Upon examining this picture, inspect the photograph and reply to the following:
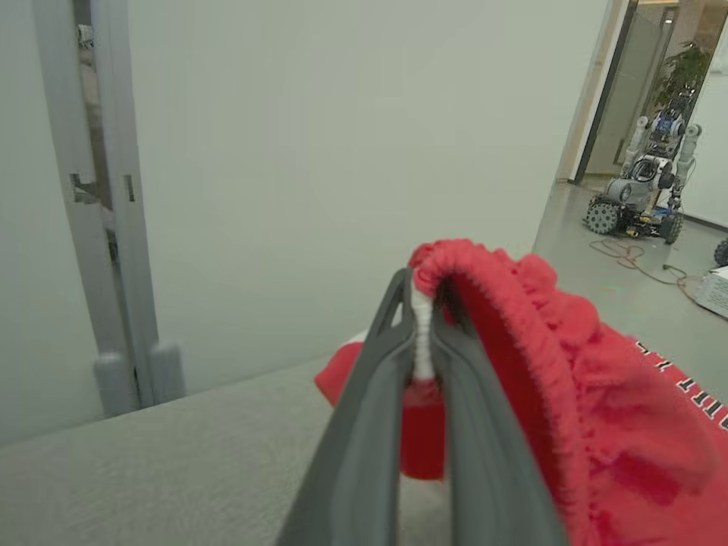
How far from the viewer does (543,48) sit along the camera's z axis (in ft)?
2.429

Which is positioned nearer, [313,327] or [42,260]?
[42,260]

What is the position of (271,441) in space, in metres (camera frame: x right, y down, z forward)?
(-0.073, 0.134, 0.305)

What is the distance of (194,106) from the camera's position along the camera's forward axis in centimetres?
49.1

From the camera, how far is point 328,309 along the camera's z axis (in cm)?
75.4

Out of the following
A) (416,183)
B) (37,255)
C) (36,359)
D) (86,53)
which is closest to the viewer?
(86,53)

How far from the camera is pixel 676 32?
299.6cm

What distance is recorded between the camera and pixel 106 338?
569mm

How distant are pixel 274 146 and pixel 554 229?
227.7cm

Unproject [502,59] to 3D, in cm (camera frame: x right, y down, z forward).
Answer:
(27.9, -43.4, 69.9)

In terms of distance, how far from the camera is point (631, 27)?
317.8 cm

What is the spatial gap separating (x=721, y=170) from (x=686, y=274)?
5.650 feet

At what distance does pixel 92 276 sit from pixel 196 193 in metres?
0.173

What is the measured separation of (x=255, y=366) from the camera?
0.722 m

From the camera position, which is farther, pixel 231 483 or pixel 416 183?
pixel 416 183

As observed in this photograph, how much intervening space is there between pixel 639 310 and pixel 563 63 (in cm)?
115.7

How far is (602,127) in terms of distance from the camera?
3698 mm

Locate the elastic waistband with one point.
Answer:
[512,327]
